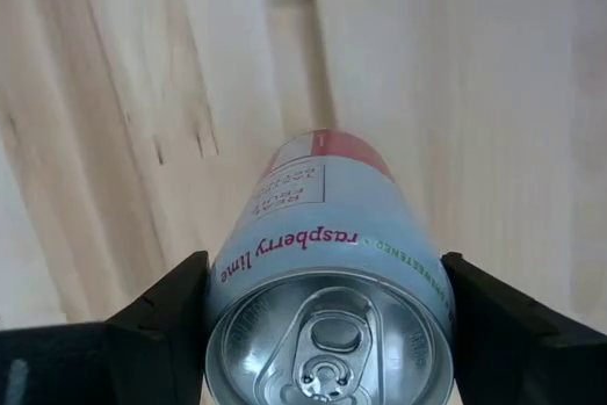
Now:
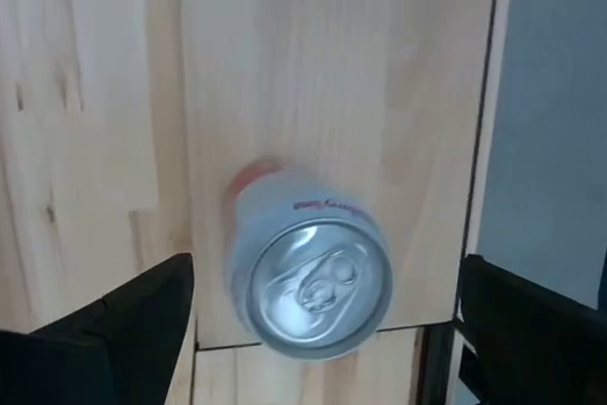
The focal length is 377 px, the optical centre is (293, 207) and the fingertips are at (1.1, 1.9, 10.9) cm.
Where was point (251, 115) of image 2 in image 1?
[409, 125]
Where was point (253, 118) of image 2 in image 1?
[412, 128]
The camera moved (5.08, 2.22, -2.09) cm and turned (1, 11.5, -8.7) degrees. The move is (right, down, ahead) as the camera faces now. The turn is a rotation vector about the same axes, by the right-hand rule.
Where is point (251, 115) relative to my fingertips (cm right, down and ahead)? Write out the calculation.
In image 1: (409, 125)
Lens distortion: small
With the camera's turn undone = (409, 125) rotated by (-1, -11.5, 8.7) degrees = (340, 147)
Disparity in x = 340 - 251 = 89 px
Pixels from centre = 340 - 293 = 47 px
Depth = (focal length × move right - pixels from centre × move ahead) / disparity = (377 × 5.08 - 47 × (-2.09)) / 89 = (1915.16 - (-98.23)) / 89 = 2013.39 / 89 = 22.6 cm
Right of the camera = (x - centre x) × depth / focal length = (251 - 293) × 22.6 / 377 = -2.5 cm
Down from the camera = (y - centre y) × depth / focal length = (115 - 207) × 22.6 / 377 = -5.5 cm
From the fingertips = (right, down, depth) - fingertips = (-2.5, -5.5, 22.6) - (1.1, 1.9, 10.9) = (-3.6, -7.4, 11.7) cm
Between the fingers? no
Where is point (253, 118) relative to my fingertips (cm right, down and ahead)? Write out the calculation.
In image 1: (412, 128)
Lens distortion: small
With the camera's turn undone = (412, 128) rotated by (-1, -11.5, 8.7) degrees = (342, 151)
Disparity in x = 342 - 253 = 89 px
Pixels from centre = 342 - 293 = 49 px
Depth = (focal length × move right - pixels from centre × move ahead) / disparity = (377 × 5.08 - 49 × (-2.09)) / 89 = (1915.16 - (-102.41)) / 89 = 2017.57 / 89 = 22.7 cm
Right of the camera = (x - centre x) × depth / focal length = (253 - 293) × 22.7 / 377 = -2.4 cm
Down from the camera = (y - centre y) × depth / focal length = (118 - 207) × 22.7 / 377 = -5.4 cm
From the fingertips = (right, down, depth) - fingertips = (-2.4, -5.4, 22.7) - (1.1, 1.9, 10.9) = (-3.5, -7.3, 11.8) cm
Between the fingers? no
